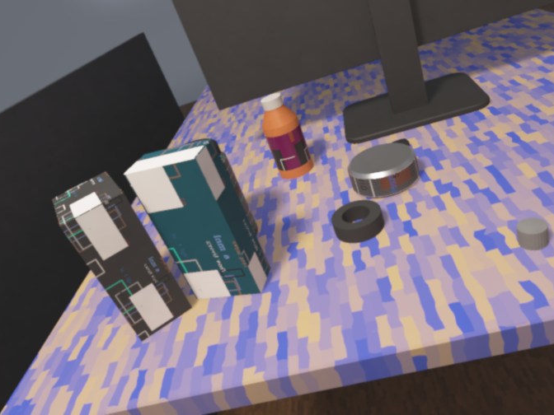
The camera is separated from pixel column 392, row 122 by 69.1 cm.
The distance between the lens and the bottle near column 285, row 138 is 63.4 cm.
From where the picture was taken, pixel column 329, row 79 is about 104.9 cm away.
